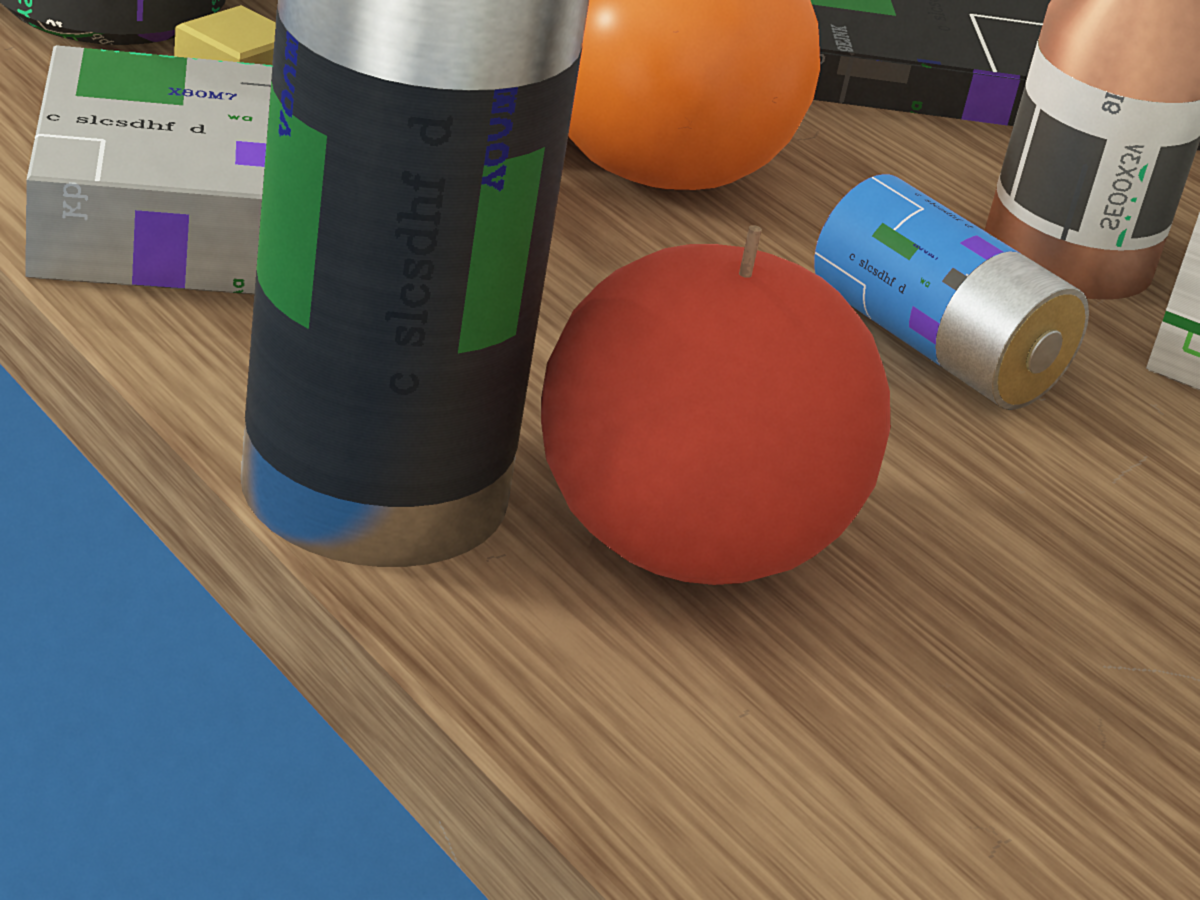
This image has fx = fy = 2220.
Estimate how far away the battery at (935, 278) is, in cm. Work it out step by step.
Actual size ≈ 6.8 cm
Edges: (833, 210), (1067, 366)
Size in the image = √((1067 - 833)² + (366 - 210)²) = 281 px
Depth = focal length × actual size / size in the image = 2220 × 6.8 / 281 = 53.7 cm
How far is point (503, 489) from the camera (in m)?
0.46
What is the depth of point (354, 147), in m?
0.39
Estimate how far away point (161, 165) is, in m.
0.51
